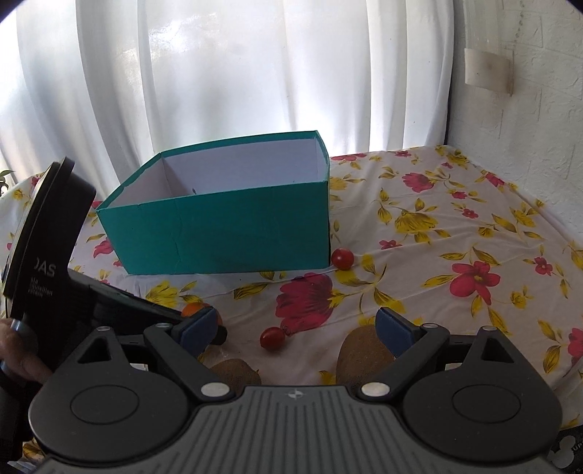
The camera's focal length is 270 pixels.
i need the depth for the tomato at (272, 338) 22.9 centimeters
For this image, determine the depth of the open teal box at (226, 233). 28.5 centimeters
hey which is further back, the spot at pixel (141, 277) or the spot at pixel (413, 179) the spot at pixel (413, 179)
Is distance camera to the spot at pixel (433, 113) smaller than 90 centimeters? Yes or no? yes
